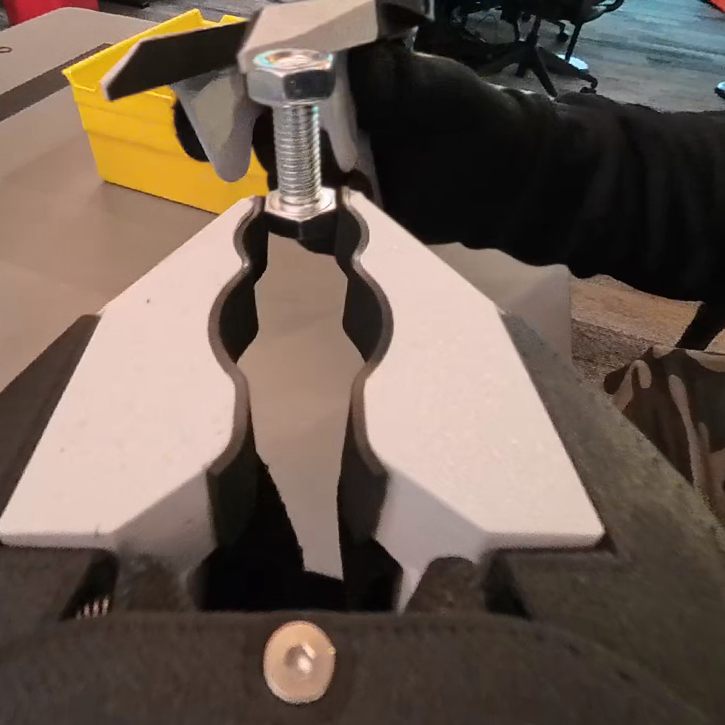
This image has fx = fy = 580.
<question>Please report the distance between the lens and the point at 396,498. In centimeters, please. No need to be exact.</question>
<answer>7 centimeters</answer>
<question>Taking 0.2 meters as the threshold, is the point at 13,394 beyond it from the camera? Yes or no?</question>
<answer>no</answer>
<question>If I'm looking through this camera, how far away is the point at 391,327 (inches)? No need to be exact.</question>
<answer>4 inches</answer>
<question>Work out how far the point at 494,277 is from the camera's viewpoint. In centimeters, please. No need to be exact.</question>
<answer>47 centimeters</answer>
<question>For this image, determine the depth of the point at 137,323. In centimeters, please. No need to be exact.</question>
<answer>9 centimeters</answer>
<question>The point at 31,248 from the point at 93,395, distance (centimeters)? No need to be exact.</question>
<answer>41 centimeters</answer>
